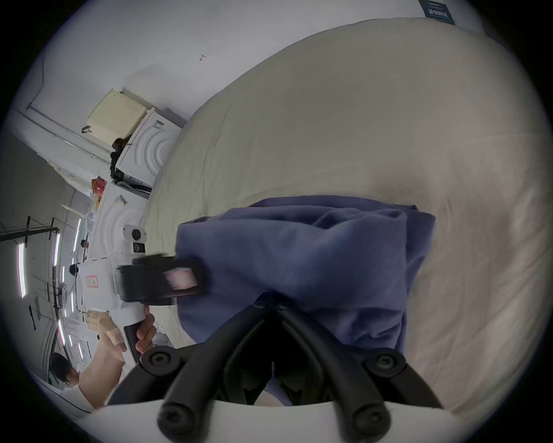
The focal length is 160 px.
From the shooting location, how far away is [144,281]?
0.354 feet

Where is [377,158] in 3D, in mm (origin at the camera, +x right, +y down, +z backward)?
(82, -52, -112)

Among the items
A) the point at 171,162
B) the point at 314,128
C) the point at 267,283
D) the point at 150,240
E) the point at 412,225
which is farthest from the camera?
the point at 171,162

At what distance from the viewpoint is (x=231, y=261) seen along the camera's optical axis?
0.12 metres

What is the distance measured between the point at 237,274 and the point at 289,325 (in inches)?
2.58

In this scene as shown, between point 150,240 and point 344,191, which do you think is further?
point 150,240

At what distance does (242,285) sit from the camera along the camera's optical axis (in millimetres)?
123

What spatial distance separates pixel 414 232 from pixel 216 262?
0.491ft

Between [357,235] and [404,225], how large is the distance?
30 mm

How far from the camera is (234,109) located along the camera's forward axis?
35.7 centimetres

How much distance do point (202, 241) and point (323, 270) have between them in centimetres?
10.8

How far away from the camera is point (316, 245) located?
88 millimetres

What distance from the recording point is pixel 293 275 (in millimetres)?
94

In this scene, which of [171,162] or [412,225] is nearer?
[412,225]

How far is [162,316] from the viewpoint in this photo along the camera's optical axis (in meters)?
0.26

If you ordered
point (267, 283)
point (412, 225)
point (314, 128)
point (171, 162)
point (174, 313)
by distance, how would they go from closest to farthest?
point (412, 225) < point (267, 283) < point (314, 128) < point (174, 313) < point (171, 162)

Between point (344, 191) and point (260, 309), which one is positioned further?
point (344, 191)

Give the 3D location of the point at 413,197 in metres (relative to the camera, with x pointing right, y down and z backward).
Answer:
(0.096, -0.017, -0.088)

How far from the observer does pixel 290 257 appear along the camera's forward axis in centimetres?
9.7

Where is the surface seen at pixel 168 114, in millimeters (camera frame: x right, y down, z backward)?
(-967, -953, -1042)

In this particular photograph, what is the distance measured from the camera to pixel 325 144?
0.483ft

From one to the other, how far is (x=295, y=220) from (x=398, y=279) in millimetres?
82

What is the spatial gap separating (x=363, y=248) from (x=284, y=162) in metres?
0.13
